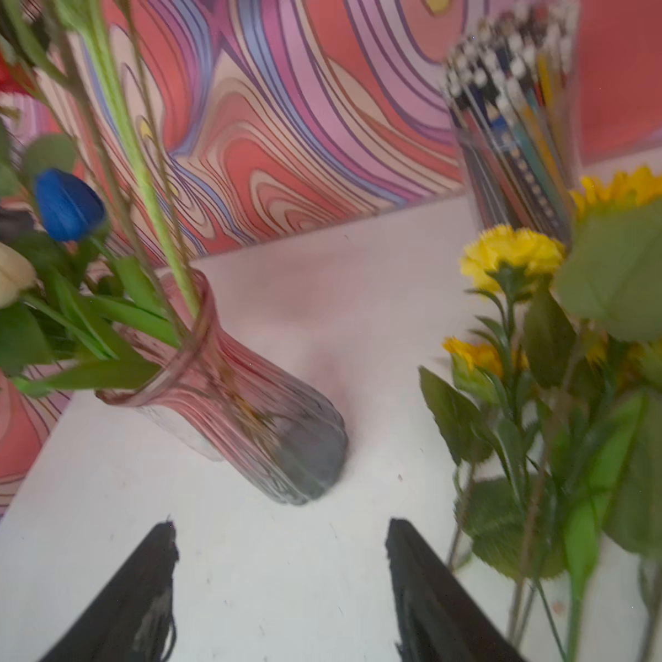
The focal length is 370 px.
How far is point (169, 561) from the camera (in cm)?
8.9
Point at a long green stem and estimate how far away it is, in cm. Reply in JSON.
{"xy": [97, 42], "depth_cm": 15.2}
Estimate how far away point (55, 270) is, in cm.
26.9
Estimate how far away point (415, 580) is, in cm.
7.5
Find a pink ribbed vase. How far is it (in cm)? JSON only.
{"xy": [270, 423], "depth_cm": 30.0}
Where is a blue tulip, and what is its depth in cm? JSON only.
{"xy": [68, 201], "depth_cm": 24.2}
